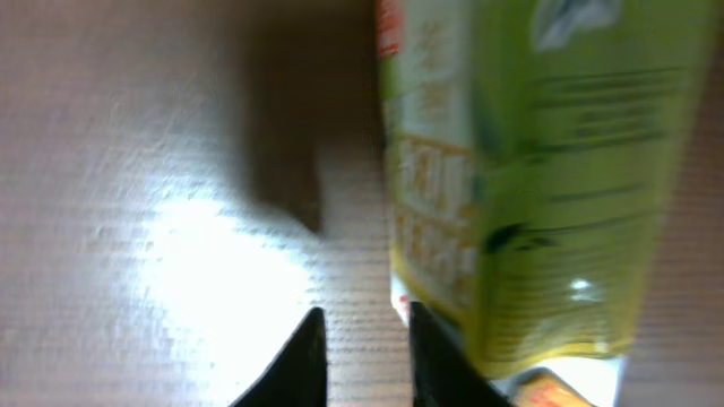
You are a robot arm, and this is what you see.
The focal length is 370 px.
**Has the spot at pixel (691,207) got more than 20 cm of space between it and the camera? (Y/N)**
N

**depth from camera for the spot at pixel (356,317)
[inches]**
Approx. 5.2 in

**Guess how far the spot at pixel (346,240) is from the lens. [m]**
Approx. 0.120 m

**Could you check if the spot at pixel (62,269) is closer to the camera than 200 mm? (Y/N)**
Y

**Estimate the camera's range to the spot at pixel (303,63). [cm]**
Approx. 9.9 cm

